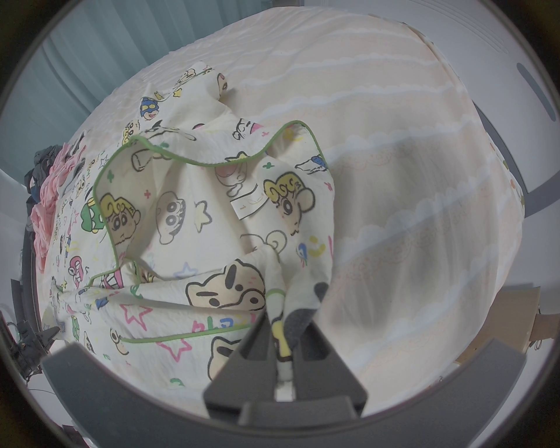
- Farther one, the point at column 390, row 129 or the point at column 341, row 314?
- the point at column 390, row 129
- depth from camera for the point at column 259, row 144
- 10.1 cm
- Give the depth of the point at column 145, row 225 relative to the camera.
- 11.1 cm
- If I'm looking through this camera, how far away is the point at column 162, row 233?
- 11.2 cm
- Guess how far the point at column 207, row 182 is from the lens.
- 10.2 cm
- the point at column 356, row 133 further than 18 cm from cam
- no
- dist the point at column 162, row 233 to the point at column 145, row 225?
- 2.3 cm
